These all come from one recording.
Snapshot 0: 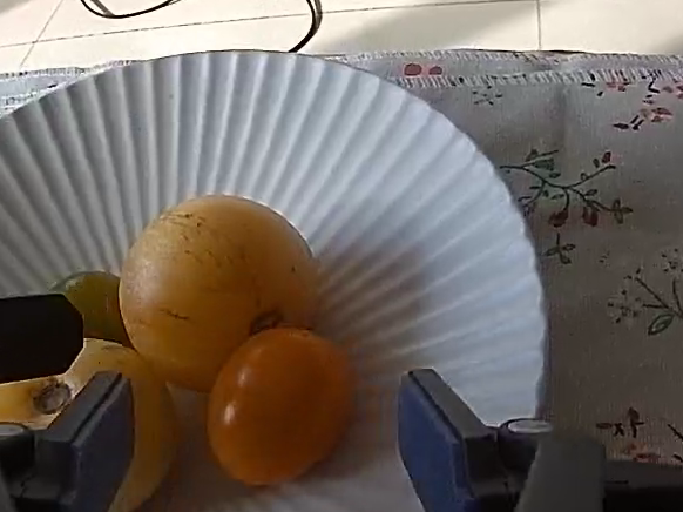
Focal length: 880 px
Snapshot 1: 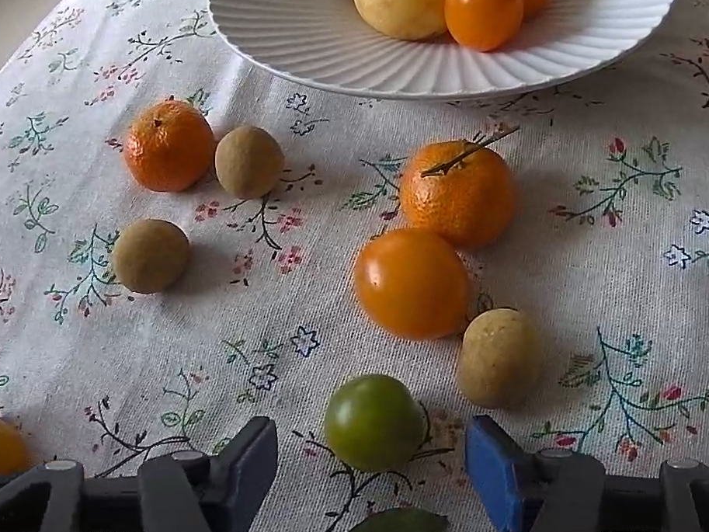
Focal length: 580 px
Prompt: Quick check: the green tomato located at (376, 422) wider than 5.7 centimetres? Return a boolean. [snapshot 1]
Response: False

